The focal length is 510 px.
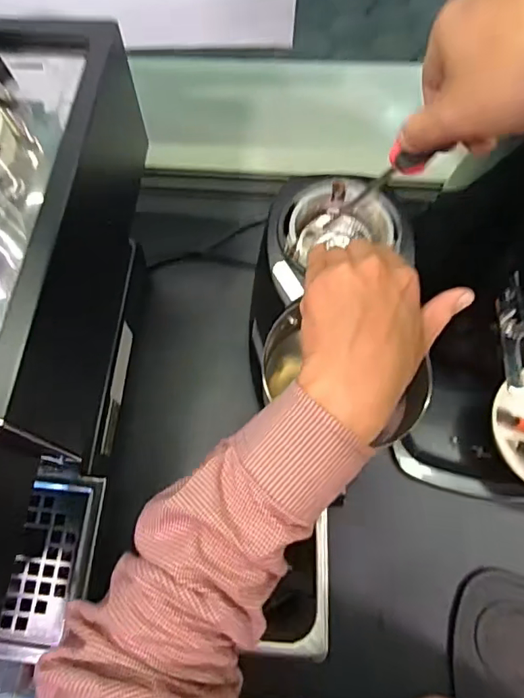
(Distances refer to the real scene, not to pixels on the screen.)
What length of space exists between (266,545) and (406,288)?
18.4 centimetres

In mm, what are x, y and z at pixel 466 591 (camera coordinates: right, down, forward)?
(213, 250, 604)

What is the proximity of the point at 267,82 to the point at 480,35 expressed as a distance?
607 millimetres

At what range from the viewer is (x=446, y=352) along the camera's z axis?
68.2 centimetres

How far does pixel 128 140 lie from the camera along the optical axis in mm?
439

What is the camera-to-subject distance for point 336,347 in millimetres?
327

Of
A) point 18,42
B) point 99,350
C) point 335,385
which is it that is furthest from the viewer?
point 99,350

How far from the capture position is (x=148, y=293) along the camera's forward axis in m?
0.672

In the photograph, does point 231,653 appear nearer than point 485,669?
Yes

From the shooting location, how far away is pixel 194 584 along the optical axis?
1.036 feet

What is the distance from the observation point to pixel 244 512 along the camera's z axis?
12.68 inches

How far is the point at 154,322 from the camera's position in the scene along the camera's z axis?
66.9 cm

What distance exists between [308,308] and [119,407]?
0.345m

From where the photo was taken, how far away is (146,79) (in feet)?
2.195

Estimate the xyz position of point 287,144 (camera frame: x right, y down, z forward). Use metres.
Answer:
(0.039, -0.337, 0.789)

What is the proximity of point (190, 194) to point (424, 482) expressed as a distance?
20.41 inches

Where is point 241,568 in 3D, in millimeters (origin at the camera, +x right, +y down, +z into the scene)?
(-15, 126, 323)

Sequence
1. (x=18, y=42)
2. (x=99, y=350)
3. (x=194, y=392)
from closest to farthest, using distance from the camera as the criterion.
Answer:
1. (x=18, y=42)
2. (x=99, y=350)
3. (x=194, y=392)

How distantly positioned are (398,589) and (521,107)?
0.533 metres

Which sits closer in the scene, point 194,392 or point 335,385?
point 335,385

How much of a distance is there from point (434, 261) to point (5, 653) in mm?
614

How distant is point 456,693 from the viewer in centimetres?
57.2
